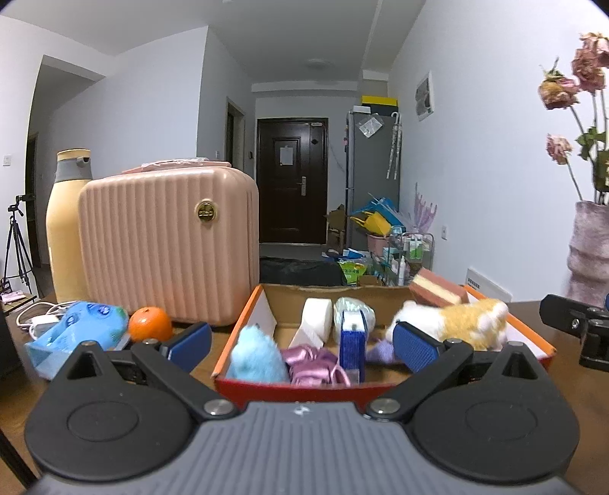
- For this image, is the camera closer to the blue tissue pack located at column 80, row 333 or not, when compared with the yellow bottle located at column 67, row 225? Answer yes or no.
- yes
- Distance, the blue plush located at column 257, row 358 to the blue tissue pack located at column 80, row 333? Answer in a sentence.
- Taking depth into account, the blue plush located at column 257, row 358 and the blue tissue pack located at column 80, row 333 are 222 millimeters apart.
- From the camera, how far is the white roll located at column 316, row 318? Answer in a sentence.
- From where the picture was taken, the white roll located at column 316, row 318 is about 362 millimeters away.
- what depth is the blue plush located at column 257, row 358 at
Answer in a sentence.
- The range from the camera to the blue plush located at column 257, row 358 is 217 millimeters.
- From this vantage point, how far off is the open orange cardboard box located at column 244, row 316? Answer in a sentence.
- Measured from the camera, the open orange cardboard box located at column 244, row 316 is 295 millimeters away.
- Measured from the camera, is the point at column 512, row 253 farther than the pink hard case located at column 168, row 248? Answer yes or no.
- yes
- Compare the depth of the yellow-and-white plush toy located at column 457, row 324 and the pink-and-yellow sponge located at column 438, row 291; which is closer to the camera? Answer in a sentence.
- Of the yellow-and-white plush toy located at column 457, row 324 and the pink-and-yellow sponge located at column 438, row 291, the camera is closer to the yellow-and-white plush toy.
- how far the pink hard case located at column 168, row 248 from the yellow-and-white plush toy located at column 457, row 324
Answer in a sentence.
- Measured in 3D, the distance from the pink hard case located at column 168, row 248 to the yellow-and-white plush toy located at column 457, row 324 is 365 millimeters.
